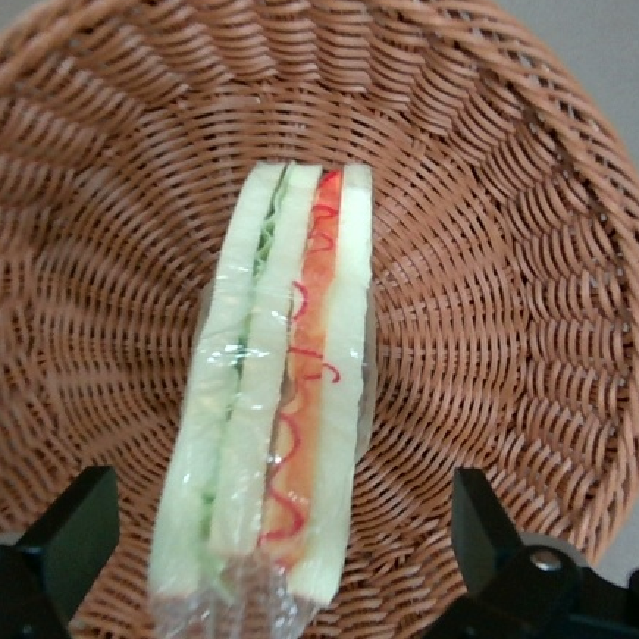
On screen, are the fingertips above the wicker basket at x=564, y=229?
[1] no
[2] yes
[1]
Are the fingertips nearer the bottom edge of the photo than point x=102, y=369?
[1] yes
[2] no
[1]
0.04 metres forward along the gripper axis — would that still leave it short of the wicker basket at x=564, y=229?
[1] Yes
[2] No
[1]
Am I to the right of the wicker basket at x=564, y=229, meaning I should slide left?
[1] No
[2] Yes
[1]
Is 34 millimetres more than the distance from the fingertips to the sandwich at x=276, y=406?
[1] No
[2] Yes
[2]
